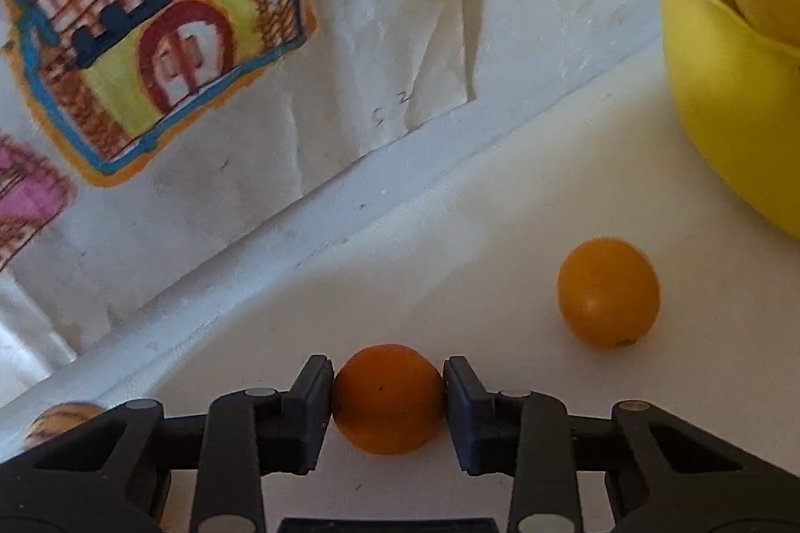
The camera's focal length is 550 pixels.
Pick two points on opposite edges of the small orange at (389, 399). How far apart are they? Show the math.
True span ≈ 2.9 cm
Opposite edges: (389, 344), (389, 455)
Apparent span = 455 - 344 = 111 px
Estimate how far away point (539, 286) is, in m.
0.185
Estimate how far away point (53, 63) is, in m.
0.112
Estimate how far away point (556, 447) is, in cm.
7.5
